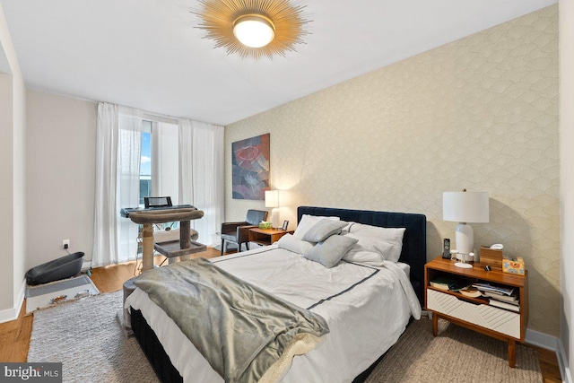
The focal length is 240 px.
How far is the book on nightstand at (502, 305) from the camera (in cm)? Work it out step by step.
Edge pixels: (488, 302), (519, 309)
Actual size ≈ 23.0 cm
Apparent size = √((519 - 488)² + (309 - 302)²) = 32 px
Distance from the camera = focal length · actual size / apparent size = 240 · 23.0 / 32 = 172.5 cm
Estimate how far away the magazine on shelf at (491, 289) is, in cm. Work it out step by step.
Edge pixels: (471, 285), (515, 292)
Actual size ≈ 33.7 cm
Apparent size = √((515 - 471)² + (292 - 285)²) = 45 px
Distance from the camera = focal length · actual size / apparent size = 240 · 33.7 / 45 = 179.7 cm
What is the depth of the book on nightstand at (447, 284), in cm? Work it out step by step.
Edge pixels: (429, 279), (469, 285)
Actual size ≈ 34.9 cm
Apparent size = √((469 - 429)² + (285 - 279)²) = 40 px
Distance from the camera = focal length · actual size / apparent size = 240 · 34.9 / 40 = 209.4 cm
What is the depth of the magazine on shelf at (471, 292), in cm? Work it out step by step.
Edge pixels: (461, 288), (480, 296)
Actual size ≈ 16.3 cm
Apparent size = √((480 - 461)² + (296 - 288)²) = 21 px
Distance from the camera = focal length · actual size / apparent size = 240 · 16.3 / 21 = 186.3 cm
